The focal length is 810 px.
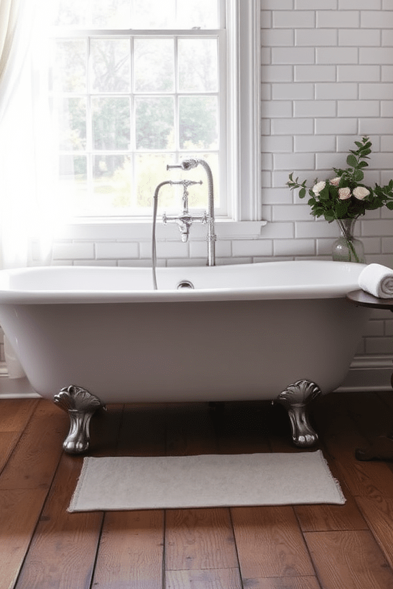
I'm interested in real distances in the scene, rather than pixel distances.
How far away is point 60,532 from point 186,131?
91.2 inches

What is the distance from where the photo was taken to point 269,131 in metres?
4.16

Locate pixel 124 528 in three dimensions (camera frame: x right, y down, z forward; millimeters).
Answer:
(-238, 776, 2758)

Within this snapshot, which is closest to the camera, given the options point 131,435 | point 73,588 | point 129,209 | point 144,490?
point 73,588

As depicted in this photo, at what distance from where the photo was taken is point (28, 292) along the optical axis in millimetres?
3184

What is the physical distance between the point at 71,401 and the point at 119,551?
944mm

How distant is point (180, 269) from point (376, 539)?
179 centimetres

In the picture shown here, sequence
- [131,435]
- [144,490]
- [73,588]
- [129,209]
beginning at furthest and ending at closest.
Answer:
[129,209] → [131,435] → [144,490] → [73,588]

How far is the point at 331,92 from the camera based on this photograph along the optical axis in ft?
13.6

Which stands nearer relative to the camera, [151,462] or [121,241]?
[151,462]

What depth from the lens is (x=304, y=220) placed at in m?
4.23

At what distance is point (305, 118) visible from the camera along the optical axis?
4.16 meters

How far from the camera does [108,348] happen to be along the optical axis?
3.31m

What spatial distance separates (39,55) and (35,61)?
44 mm

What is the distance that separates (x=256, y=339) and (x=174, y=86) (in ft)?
5.42

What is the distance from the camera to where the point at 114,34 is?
13.8 ft

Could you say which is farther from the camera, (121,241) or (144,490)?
(121,241)

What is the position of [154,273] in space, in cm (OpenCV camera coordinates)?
(-21, -11, 399)

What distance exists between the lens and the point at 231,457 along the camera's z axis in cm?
336

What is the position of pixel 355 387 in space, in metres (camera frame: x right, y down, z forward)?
(0.85, 0.49, 4.32)

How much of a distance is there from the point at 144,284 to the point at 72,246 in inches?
18.8

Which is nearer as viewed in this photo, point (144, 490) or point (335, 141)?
point (144, 490)

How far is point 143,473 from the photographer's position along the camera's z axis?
3.20 meters
